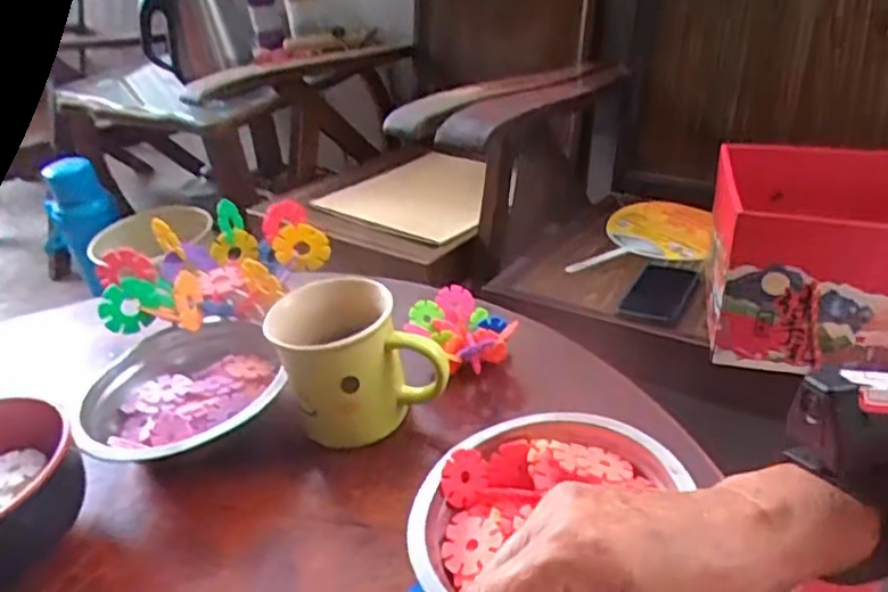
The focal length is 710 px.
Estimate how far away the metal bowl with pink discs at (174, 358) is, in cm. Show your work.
Edge pixels: (74, 441), (267, 343)
True size ≈ 15.2 cm
Size in the image = √((267 - 74)² + (441 - 343)²) = 216 px
Depth = focal length · true size / size in the image = 710 · 15.2 / 216 = 50.0 cm
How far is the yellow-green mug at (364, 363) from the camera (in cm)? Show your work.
Edge pixels: (315, 280), (384, 438)
True size ≈ 11.7 cm
Size in the image = √((384 - 315)² + (438 - 280)²) = 172 px
Depth = focal length · true size / size in the image = 710 · 11.7 / 172 = 48.3 cm
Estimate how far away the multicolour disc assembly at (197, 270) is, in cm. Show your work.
Edge pixels: (100, 280), (331, 249)
True size ≈ 19.3 cm
Size in the image = √((331 - 100)² + (280 - 249)²) = 233 px
Depth = focal length · true size / size in the image = 710 · 19.3 / 233 = 58.8 cm
